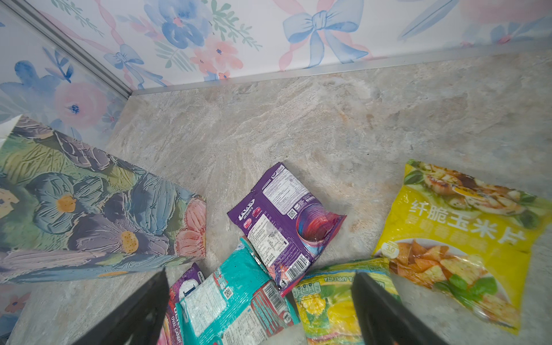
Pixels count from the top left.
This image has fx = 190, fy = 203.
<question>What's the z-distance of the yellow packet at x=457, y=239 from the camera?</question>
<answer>206 mm</answer>
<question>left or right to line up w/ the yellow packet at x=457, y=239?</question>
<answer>Right</answer>
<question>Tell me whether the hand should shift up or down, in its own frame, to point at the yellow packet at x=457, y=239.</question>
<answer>Down</answer>
